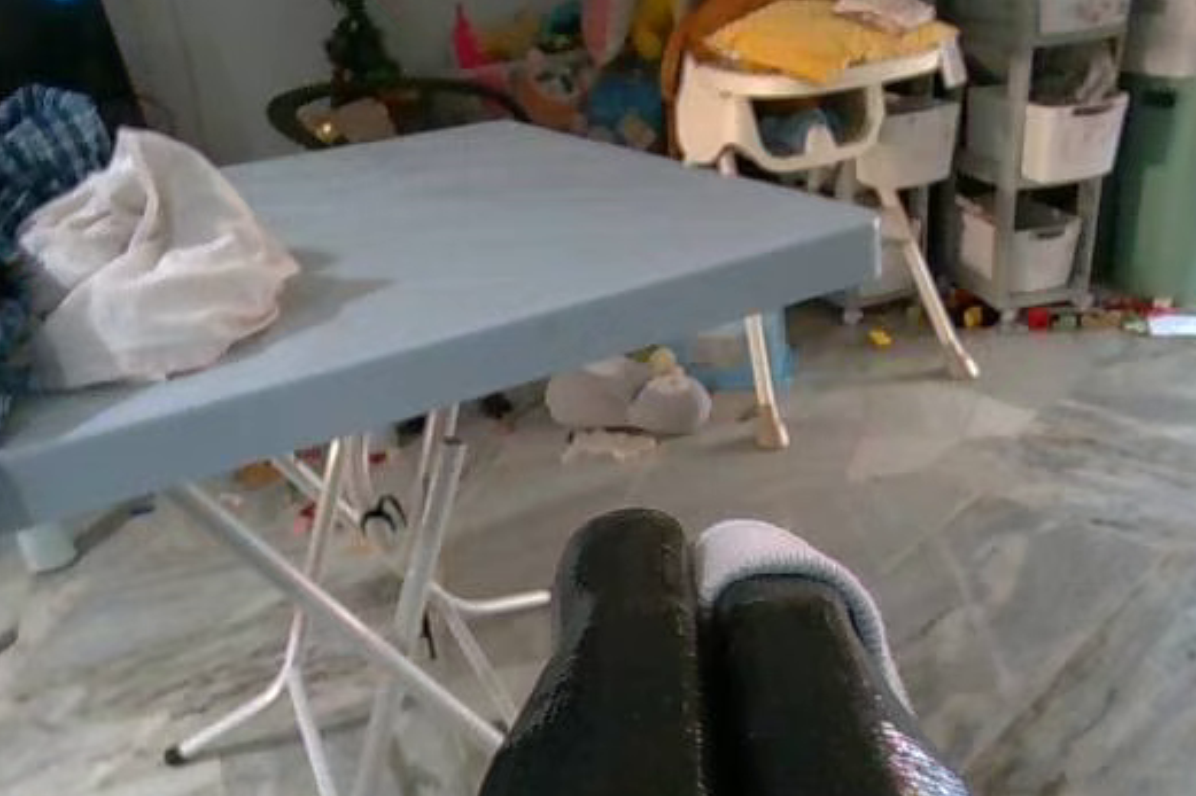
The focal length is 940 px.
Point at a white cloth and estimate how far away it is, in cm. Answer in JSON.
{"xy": [157, 269], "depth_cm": 54.6}
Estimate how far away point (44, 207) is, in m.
0.57
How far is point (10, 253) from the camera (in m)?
0.55
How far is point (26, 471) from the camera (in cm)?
47.1
